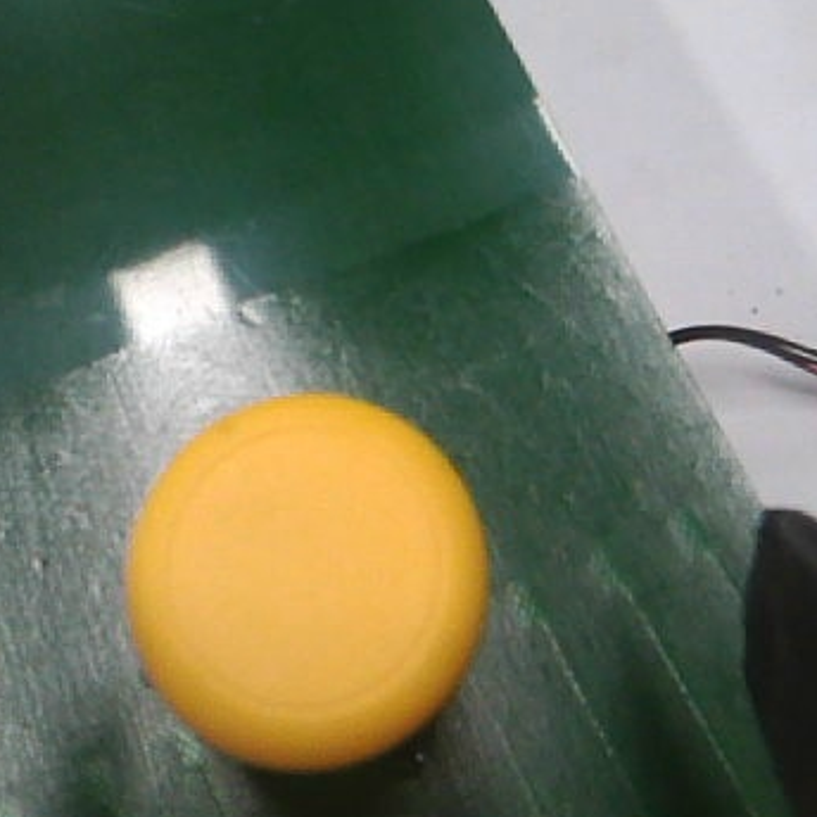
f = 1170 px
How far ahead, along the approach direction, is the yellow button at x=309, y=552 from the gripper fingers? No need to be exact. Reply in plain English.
1 cm ahead.
